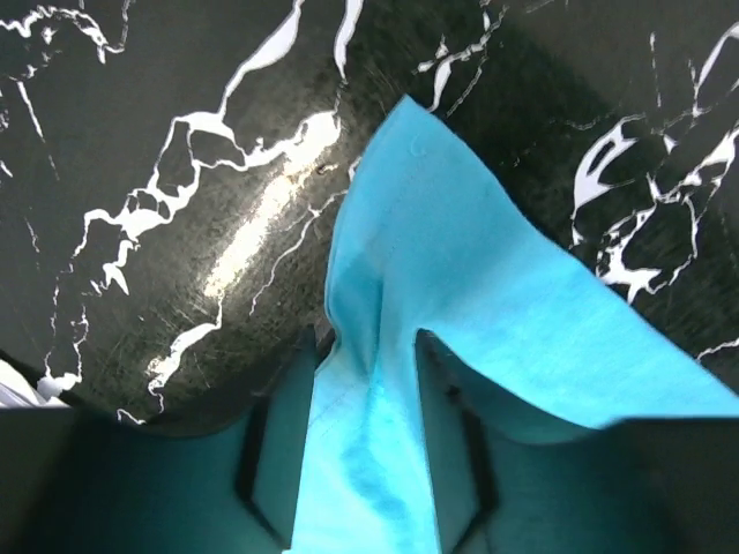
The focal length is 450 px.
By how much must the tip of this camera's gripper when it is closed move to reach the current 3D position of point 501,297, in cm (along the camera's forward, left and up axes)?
(0.3, -4.6, 1.4)

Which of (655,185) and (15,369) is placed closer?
(655,185)

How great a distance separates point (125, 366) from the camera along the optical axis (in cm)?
18.8

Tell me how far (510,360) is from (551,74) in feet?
0.311

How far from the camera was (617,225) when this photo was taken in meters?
0.142

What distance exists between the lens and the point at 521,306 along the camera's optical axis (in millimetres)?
153

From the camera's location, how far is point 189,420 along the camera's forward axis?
7.1 centimetres

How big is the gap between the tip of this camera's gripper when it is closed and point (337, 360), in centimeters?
2.2

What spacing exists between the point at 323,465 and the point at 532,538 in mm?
143

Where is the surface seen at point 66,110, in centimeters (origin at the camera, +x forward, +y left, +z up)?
(14.9, 10.2, 5.7)

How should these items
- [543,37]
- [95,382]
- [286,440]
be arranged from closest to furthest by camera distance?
[286,440] < [543,37] < [95,382]

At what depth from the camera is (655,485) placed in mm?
34

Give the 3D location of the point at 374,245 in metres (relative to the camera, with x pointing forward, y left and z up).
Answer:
(0.150, -0.001, 0.012)

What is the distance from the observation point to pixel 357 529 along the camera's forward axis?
0.202 metres

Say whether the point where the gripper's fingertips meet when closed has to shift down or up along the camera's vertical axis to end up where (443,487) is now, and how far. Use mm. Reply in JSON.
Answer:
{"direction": "down", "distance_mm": 27}

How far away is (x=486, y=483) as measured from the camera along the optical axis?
0.066m

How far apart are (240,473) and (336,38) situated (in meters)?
0.120

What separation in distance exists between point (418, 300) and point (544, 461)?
110mm

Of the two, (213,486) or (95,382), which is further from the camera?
(95,382)

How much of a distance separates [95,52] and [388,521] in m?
0.211

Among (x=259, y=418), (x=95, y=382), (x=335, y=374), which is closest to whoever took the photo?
(x=259, y=418)

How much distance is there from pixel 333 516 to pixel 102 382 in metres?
0.117

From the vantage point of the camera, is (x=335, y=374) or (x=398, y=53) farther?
(x=335, y=374)

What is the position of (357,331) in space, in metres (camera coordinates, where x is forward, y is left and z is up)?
(0.161, 0.005, -0.018)

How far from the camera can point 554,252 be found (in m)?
0.146

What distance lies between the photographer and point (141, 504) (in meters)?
0.042

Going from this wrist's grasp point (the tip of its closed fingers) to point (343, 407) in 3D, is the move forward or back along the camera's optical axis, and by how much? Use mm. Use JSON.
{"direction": "forward", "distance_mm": 26}
